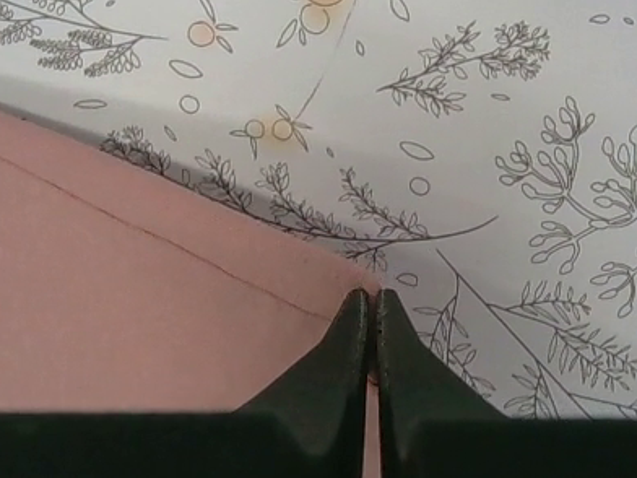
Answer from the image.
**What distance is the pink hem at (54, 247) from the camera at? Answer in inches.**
8.6

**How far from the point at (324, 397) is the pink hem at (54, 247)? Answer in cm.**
16.0

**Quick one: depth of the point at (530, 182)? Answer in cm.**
19.9

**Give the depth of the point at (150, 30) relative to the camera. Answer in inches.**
8.3

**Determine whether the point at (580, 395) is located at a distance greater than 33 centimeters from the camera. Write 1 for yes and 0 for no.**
0

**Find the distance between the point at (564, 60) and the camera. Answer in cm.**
19.3

